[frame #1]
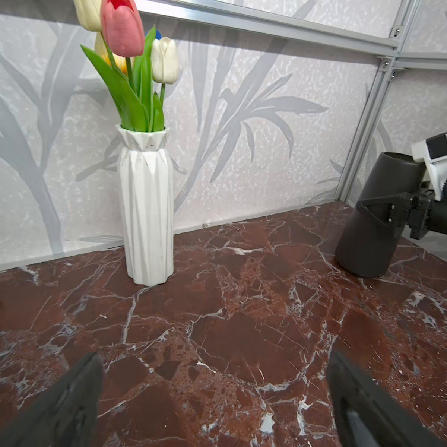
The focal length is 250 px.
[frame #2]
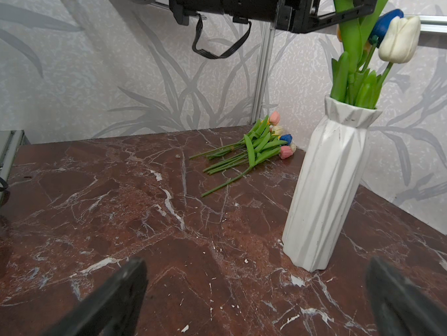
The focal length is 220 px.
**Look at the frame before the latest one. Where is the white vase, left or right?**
Left

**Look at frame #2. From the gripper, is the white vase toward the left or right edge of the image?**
Right

